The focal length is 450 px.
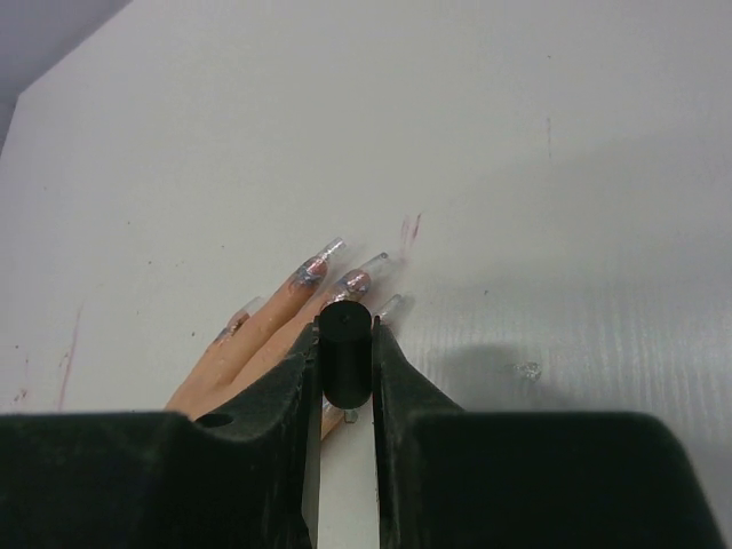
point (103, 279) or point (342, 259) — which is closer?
point (342, 259)

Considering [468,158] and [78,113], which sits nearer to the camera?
[468,158]

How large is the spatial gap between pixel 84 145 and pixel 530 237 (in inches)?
19.06

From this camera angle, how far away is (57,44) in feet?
1.90

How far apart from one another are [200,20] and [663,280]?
0.40 m

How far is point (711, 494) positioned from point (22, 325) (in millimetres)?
542

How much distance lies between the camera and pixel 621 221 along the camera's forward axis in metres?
0.15

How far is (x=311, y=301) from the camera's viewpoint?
0.693 feet

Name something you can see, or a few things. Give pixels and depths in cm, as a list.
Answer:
- black cap (344,355): 12.0 cm
- nails (332,247): 20.7 cm

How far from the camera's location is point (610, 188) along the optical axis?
15.4 centimetres

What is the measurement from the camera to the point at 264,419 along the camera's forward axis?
0.08 meters

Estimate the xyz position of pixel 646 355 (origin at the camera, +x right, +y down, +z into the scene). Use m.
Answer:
(0.085, 0.024, 0.136)

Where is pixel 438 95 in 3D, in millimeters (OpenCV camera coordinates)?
(32, -85, 209)

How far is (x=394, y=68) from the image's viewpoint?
0.23m

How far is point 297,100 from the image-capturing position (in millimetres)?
271

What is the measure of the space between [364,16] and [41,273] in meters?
0.40

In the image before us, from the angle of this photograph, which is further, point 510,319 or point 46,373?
point 46,373

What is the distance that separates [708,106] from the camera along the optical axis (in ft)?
0.47
